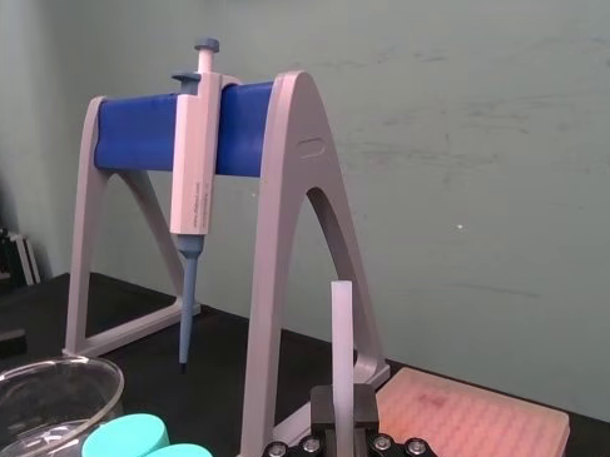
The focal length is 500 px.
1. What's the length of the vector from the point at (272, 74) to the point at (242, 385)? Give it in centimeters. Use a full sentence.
The direct distance between the point at (272, 74) and the point at (242, 385) works out to 54.4 centimeters.
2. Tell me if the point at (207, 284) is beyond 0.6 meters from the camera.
yes
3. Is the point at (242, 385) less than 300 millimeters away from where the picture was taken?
no
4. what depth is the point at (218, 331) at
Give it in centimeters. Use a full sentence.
The range from the camera to the point at (218, 331) is 57.4 centimeters.
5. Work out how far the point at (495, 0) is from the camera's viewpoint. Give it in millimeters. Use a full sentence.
The camera sees the point at (495, 0) at a depth of 587 millimeters.
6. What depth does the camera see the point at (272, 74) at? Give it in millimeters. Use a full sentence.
The range from the camera to the point at (272, 74) is 825 millimeters.
